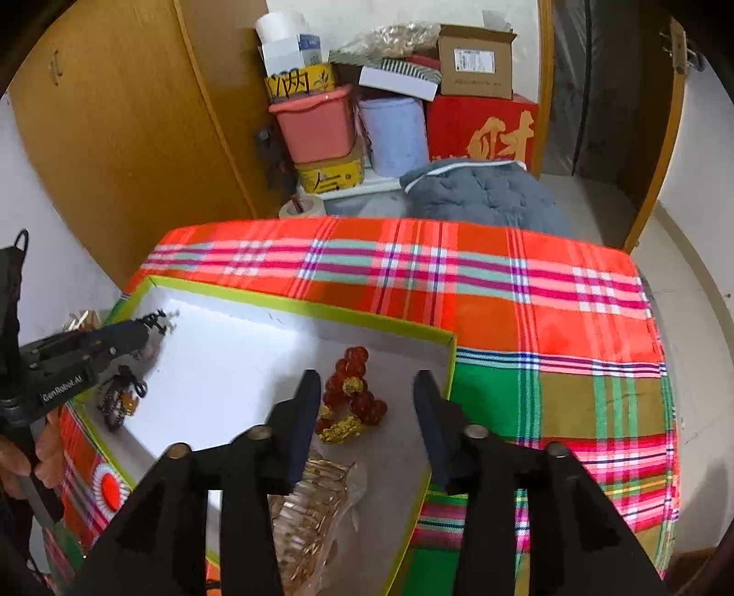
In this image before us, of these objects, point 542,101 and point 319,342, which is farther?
point 542,101

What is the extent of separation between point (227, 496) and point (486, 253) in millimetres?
221

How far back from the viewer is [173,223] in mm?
620

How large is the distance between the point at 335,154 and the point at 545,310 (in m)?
0.761

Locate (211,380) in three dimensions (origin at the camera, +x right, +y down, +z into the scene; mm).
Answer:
(-109, 51, 174)

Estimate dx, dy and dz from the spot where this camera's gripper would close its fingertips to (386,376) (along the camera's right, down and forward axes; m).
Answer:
(0.011, 0.003, 0.030)

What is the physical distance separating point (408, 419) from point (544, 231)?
0.547 metres

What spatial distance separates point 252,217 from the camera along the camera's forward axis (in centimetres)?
63.8

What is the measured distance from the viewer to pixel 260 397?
0.162m

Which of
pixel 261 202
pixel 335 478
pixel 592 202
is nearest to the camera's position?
pixel 335 478

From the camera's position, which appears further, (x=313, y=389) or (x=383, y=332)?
(x=383, y=332)

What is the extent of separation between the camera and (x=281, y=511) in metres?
0.083

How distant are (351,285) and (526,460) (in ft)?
0.545

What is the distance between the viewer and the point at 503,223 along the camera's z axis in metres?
0.515

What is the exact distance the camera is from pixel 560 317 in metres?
0.163

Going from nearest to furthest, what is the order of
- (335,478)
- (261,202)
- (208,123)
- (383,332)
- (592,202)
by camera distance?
(335,478), (383,332), (208,123), (261,202), (592,202)

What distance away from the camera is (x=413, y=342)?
5.93 inches

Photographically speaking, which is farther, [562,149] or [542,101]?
[562,149]

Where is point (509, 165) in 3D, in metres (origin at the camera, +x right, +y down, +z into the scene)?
(0.420, -0.416, 0.667)

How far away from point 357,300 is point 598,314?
18.3cm

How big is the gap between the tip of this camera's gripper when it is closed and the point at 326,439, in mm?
38

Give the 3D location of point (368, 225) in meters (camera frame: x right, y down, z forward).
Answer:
(0.002, -0.074, 0.244)

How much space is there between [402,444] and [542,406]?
0.084 metres

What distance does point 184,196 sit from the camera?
22.06 inches

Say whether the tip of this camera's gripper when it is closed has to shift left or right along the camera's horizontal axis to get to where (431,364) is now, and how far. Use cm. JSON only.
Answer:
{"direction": "right", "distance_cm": 3.7}

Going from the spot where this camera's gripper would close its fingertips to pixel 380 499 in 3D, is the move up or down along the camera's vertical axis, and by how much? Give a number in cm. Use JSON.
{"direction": "down", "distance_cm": 6.1}

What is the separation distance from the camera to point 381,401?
0.453 feet
